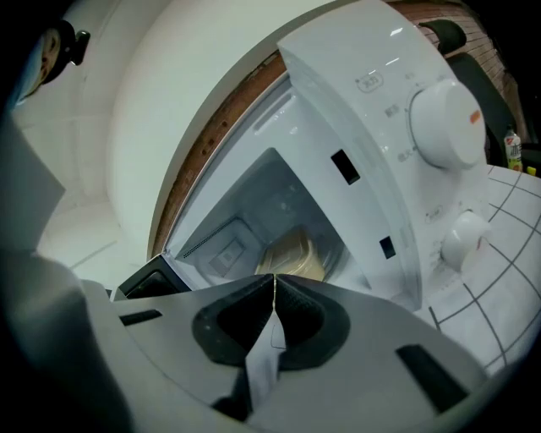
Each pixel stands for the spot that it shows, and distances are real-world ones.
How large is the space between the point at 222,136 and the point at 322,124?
2.122 ft

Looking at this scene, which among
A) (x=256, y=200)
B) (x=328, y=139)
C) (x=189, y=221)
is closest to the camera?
(x=328, y=139)

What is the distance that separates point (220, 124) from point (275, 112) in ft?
2.111

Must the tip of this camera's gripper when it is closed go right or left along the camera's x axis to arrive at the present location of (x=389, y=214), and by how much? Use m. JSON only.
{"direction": "right", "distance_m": 0.093}

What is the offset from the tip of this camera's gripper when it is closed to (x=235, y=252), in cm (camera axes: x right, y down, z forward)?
(-10.9, 6.8, 27.5)

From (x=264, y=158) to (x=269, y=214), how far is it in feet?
1.037

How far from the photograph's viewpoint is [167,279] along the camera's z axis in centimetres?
19.5

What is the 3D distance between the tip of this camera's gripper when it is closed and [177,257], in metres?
0.219

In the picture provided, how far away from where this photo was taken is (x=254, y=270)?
1.173ft

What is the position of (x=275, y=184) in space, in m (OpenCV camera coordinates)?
(0.009, -0.082, 0.352)

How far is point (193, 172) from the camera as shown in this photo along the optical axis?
685mm

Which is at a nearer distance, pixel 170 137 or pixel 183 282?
pixel 183 282

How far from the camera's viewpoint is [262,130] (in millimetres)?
83

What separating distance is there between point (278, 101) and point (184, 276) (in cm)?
31.5

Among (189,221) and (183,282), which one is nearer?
(189,221)

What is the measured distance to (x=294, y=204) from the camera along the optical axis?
360 millimetres

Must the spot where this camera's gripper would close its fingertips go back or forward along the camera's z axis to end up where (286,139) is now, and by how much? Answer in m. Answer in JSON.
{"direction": "back", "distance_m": 0.026}

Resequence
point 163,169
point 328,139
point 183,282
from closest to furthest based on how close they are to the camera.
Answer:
point 328,139 < point 183,282 < point 163,169

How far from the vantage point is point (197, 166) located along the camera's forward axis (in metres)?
0.660

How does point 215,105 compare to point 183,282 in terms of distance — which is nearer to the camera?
point 183,282

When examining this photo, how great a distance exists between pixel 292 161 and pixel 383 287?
0.158 metres

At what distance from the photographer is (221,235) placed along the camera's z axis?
0.350 meters

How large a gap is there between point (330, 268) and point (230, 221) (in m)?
0.317

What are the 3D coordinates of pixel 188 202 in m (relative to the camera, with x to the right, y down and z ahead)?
(-0.100, -0.013, 0.134)

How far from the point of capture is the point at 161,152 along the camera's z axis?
52.7cm

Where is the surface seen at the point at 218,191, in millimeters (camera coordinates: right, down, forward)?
(-51, -21, 115)

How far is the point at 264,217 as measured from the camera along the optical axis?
42.1 centimetres
